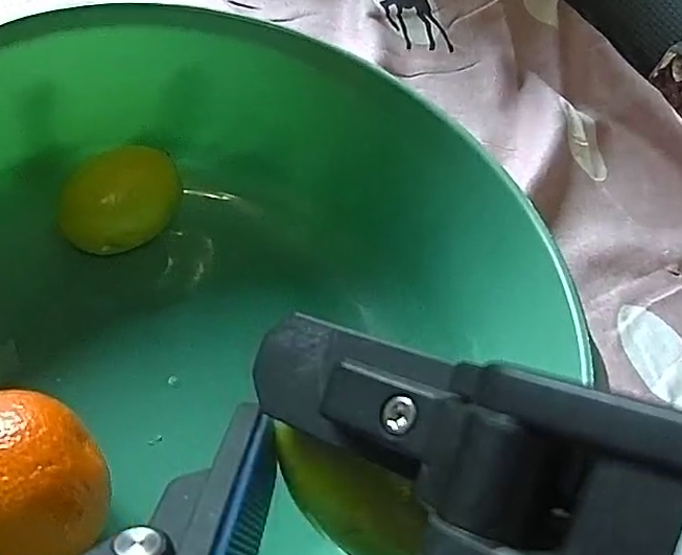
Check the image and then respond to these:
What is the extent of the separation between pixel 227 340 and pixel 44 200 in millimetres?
81

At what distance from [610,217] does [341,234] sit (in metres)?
0.24

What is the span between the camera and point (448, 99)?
398mm

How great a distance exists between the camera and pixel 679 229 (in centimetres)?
44.1

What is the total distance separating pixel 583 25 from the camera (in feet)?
1.75

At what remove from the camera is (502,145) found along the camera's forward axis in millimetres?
390

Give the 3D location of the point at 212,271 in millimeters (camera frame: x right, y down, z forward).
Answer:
(-46, -2, 228)

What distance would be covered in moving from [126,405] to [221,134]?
106 mm

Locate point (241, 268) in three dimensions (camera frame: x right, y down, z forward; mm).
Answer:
(-36, -3, 232)

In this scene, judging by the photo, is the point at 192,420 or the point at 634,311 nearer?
the point at 192,420

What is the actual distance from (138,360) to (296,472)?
10.8cm

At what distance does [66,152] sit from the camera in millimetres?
210

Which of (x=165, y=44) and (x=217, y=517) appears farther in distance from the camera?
(x=165, y=44)

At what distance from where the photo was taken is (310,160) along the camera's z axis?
0.773 feet

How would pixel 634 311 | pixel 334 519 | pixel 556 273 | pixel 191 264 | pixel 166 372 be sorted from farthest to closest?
pixel 634 311, pixel 191 264, pixel 166 372, pixel 556 273, pixel 334 519

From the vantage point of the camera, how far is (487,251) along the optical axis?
0.20 meters

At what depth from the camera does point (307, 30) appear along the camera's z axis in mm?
380

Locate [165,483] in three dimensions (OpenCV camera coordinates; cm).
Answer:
(-5.2, 6.0, 17.6)

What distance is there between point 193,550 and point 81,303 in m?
0.14

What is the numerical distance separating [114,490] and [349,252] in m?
0.12

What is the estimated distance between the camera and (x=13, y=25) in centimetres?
16.4

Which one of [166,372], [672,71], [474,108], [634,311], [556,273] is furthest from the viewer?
[672,71]

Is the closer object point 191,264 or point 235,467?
point 235,467
